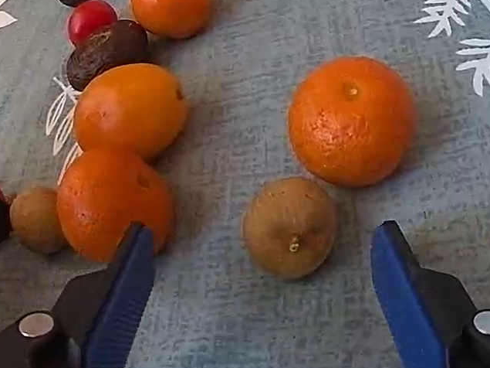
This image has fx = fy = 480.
With the gripper camera view in mind, would the small brown fruit at pixel (292, 215) be wider than 1 cm? yes
Say right or left: which way should the orange at pixel (352, 110) move to be centred horizontally in this photo? left
To get the orange at pixel (352, 110) to the small brown fruit at pixel (292, 215), which way does it have to go in the frame: down or up? down
